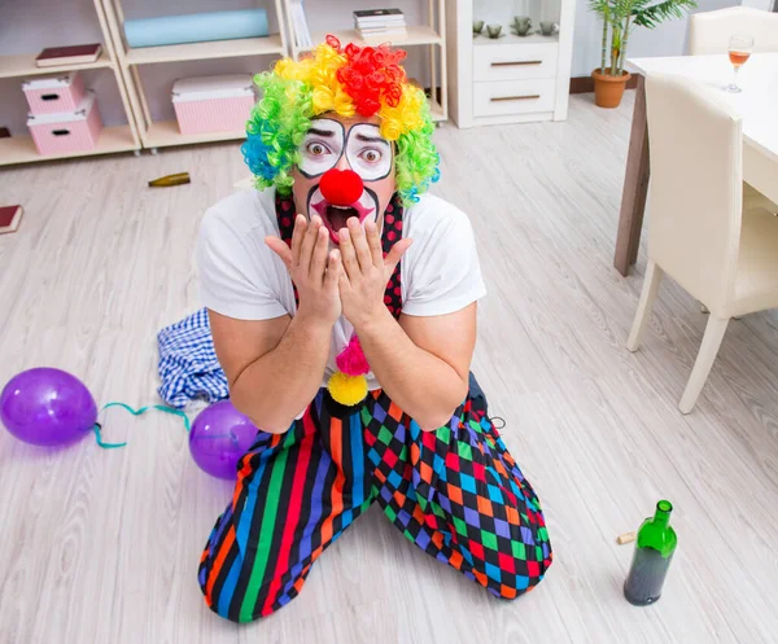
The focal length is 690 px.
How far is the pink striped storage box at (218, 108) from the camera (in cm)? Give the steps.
Edge pixels: (171, 101), (255, 101)
True size ~ 39.4 cm
Size in pixels = 255 - 171 = 84 px
Distance = focal length * true size / size in pixels = 690 * 39.4 / 84 = 323.6 cm
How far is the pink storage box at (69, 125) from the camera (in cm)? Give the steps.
Edge pixels: (33, 143), (99, 117)
True size ~ 32.7 cm
Size in pixels = sqrt((99 - 33)**2 + (143 - 117)**2) = 71 px
Distance = focal length * true size / size in pixels = 690 * 32.7 / 71 = 317.8 cm
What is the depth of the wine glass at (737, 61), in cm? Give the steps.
Edge pixels: (743, 34), (731, 92)
True size ~ 15.0 cm
Size in pixels = sqrt((743 - 731)**2 + (92 - 34)**2) = 59 px
Distance = focal length * true size / size in pixels = 690 * 15.0 / 59 = 175.4 cm
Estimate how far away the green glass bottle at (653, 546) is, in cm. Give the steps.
Edge pixels: (667, 500), (639, 605)
True size ~ 19.4 cm
Size in pixels = sqrt((667 - 639)**2 + (605 - 500)**2) = 109 px
Distance = focal length * true size / size in pixels = 690 * 19.4 / 109 = 122.8 cm
